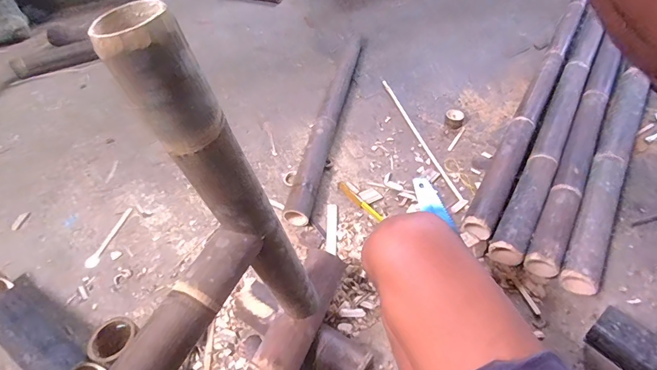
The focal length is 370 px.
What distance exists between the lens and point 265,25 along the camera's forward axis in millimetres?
1572

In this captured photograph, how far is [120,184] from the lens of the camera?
3.464 ft

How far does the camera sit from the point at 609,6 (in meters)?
0.20

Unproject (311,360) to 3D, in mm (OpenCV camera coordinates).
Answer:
(-32, 322, 683)

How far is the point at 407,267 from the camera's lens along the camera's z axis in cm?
38.8

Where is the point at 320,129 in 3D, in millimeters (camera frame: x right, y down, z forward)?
(-23, -156, 1039)

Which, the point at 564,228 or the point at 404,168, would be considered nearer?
the point at 564,228

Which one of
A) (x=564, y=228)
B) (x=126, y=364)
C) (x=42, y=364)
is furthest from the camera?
(x=564, y=228)

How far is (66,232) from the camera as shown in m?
0.93

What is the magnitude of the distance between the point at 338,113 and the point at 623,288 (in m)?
0.80

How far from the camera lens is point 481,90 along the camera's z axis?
1.26 metres

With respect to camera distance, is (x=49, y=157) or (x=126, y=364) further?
(x=49, y=157)

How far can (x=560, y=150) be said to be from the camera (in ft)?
3.13

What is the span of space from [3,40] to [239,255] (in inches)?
70.85

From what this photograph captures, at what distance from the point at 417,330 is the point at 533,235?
0.55 metres

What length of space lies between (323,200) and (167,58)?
0.70 metres

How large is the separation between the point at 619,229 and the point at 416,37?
3.172 ft

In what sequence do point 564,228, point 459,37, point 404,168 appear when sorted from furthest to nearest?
point 459,37 > point 404,168 > point 564,228

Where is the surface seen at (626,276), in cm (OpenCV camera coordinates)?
(63.3, 19.4, 79.3)

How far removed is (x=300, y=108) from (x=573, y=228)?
82.1 cm

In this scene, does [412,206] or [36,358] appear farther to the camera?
[412,206]

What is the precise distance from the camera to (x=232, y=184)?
39.7cm

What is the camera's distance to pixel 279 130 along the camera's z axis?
1150 mm
